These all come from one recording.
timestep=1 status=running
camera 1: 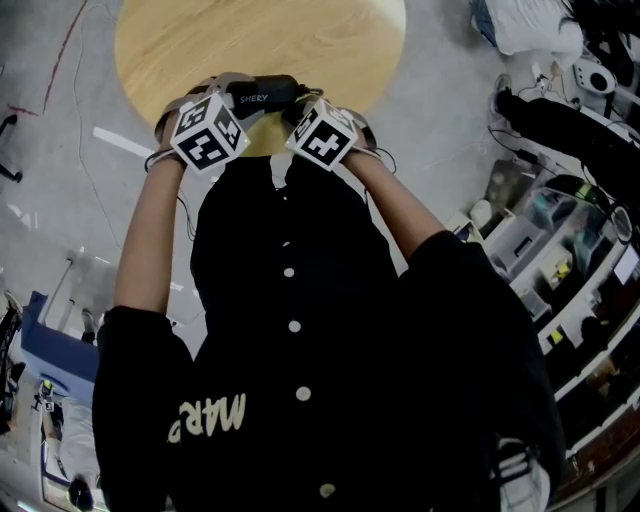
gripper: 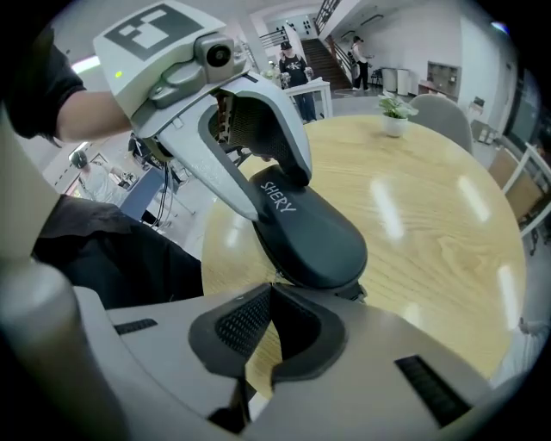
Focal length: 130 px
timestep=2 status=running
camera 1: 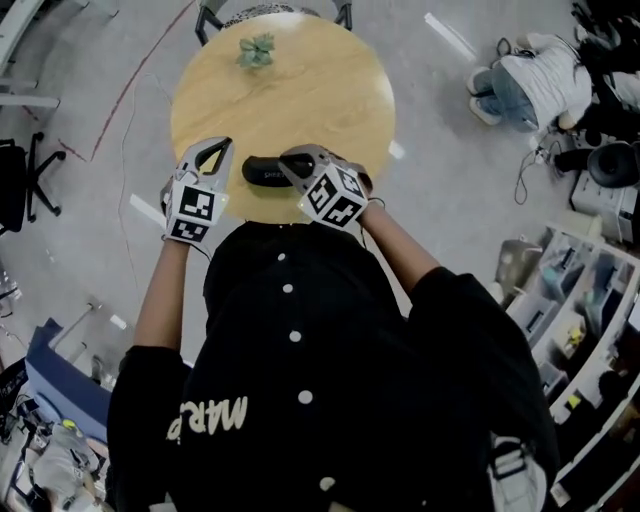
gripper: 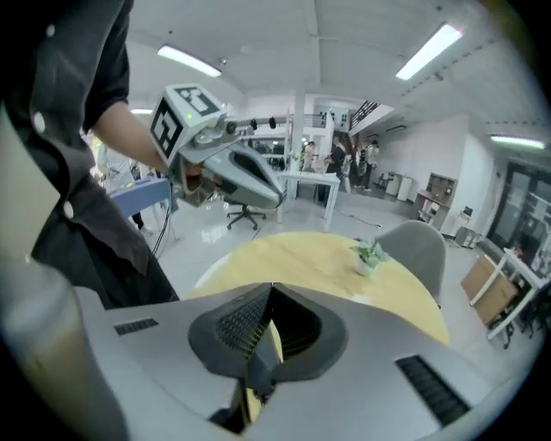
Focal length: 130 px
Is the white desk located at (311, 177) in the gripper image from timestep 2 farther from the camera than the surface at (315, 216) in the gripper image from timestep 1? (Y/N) Y.
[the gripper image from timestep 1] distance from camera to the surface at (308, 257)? 4.1 in.
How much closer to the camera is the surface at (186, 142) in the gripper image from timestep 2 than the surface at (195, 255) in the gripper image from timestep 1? 53.5 in.
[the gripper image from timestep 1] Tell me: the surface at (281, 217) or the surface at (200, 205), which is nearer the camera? The surface at (281, 217).
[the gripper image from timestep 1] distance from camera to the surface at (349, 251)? 4.0 in.
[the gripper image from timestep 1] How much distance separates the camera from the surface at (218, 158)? 4.1 in.
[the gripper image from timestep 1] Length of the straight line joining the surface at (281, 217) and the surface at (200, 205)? 88.5 in.
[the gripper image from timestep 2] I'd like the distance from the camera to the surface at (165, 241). 68.6 in.
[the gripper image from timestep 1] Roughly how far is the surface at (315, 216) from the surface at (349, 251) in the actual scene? 1.7 in.
